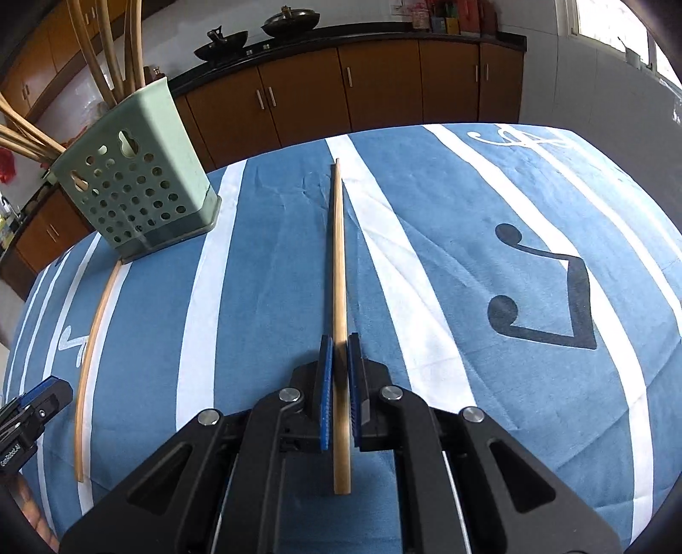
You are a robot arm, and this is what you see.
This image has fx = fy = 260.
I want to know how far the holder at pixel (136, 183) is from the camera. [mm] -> 161
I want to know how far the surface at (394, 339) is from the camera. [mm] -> 132
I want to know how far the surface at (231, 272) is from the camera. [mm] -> 181
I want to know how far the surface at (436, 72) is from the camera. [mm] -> 1014
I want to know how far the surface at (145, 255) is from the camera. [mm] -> 218
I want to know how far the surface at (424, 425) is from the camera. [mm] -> 63
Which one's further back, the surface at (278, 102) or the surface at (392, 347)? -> surface at (278, 102)
